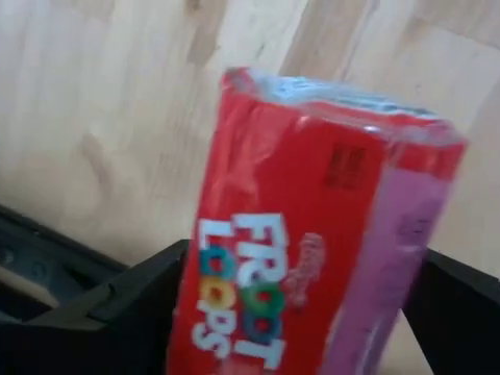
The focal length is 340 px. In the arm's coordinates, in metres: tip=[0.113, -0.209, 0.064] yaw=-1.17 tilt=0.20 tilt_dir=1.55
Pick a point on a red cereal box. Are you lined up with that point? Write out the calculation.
Red cereal box: at (313, 225)
Spot straight below the gripper: (289, 249)
Gap right in the picture ≈ 0.008 m
Gap up in the picture ≈ 0.024 m
Picture right, in the arm's axes = (cos(yaw), sin(yaw)) = (cos(-1.17), sin(-1.17)) = (0.390, -0.921)
Picture up, in the arm's axes = (-sin(yaw), cos(yaw)) = (0.921, 0.390)
Move = gap right × picture right + gap up × picture up = 0.008 × (0.390, -0.921) + 0.024 × (0.921, 0.390) = (0.025, 0.002) m
New position = tip + move = (0.113, -0.209) + (0.025, 0.002) = (0.138, -0.207) m
Length of the move = √(0.025² + 0.002²) = 0.025 m
Lined up (within 0.02 m)? 0.025 ≥ 0.02, so no
